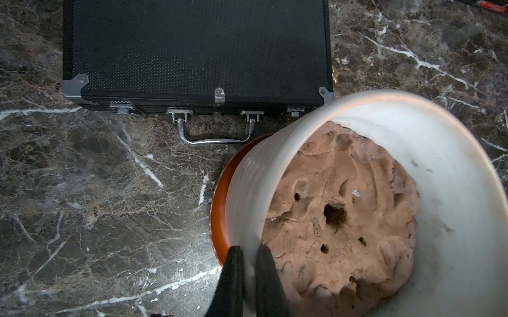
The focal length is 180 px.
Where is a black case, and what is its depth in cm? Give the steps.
Pixel: (152, 54)
Edges: (63, 57), (330, 57)
Size in the image = 330 - 63 = 267 px
Actual size ≈ 29.2 cm
Depth = focal length × actual size / size in the image = 180 × 29.2 / 267 = 19.7 cm
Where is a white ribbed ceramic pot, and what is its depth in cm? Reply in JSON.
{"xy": [457, 284], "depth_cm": 12.7}
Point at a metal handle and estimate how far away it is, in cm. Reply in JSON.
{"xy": [251, 121], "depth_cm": 25.8}
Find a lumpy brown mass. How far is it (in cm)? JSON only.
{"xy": [339, 230], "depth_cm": 13.3}
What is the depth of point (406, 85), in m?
0.338
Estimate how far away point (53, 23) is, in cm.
21.9
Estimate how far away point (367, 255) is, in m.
0.134
